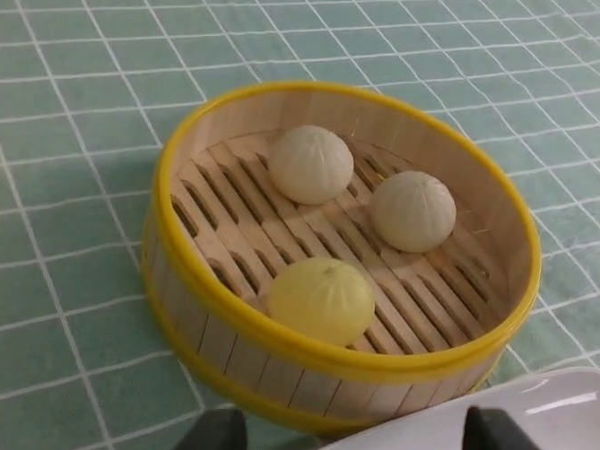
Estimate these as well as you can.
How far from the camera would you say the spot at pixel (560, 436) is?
0.438 metres
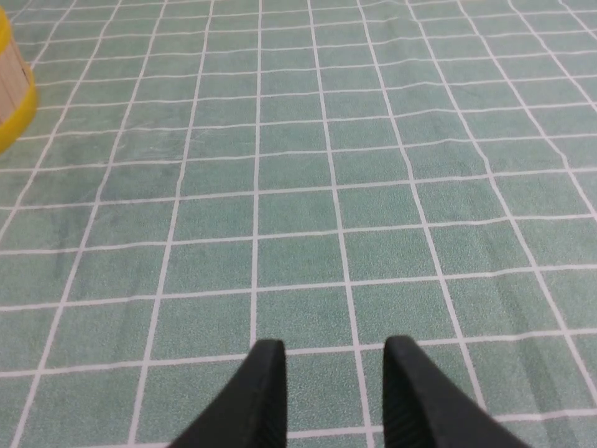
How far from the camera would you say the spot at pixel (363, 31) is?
0.508 metres
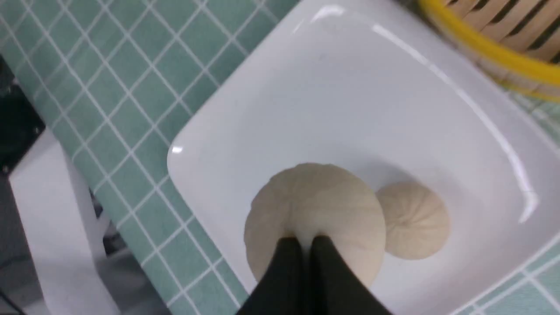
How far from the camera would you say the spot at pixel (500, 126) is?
0.260 metres
